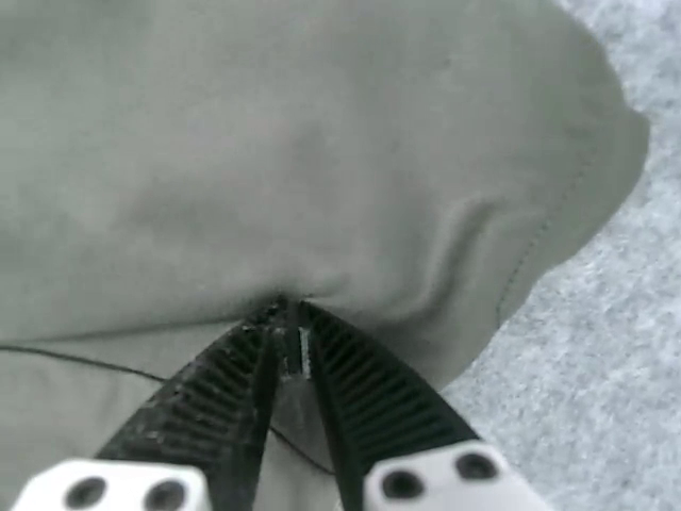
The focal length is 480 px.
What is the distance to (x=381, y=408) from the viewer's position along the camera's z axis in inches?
3.63

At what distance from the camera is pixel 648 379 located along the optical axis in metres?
0.141

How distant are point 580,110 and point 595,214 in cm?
2.5

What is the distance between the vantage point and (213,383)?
9.8 cm

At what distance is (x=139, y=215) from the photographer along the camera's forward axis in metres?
0.110

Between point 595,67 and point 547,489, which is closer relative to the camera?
point 595,67

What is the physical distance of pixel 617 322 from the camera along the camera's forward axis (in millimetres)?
133

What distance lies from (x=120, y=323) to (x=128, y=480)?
2.10 inches

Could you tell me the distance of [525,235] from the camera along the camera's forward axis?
0.383ft

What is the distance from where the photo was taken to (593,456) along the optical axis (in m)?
0.148

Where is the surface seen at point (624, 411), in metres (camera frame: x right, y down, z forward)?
(0.086, 0.048, 0.144)

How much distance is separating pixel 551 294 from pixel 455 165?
0.046 metres

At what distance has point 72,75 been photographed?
10.2 cm

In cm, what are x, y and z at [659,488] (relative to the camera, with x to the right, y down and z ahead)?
(10.5, 7.7, 15.5)

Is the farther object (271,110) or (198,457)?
(271,110)

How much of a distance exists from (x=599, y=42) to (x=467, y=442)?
3.52 inches

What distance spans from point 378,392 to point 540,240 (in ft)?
0.182

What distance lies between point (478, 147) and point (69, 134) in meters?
0.090

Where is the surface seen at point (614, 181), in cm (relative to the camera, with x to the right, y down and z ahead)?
(6.6, -1.6, 11.5)

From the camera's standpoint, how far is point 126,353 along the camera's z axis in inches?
4.84

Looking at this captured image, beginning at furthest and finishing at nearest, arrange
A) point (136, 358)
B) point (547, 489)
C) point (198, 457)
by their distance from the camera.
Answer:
point (547, 489) > point (136, 358) > point (198, 457)

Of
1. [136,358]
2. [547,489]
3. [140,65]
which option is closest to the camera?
[140,65]

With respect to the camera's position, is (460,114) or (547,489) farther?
(547,489)
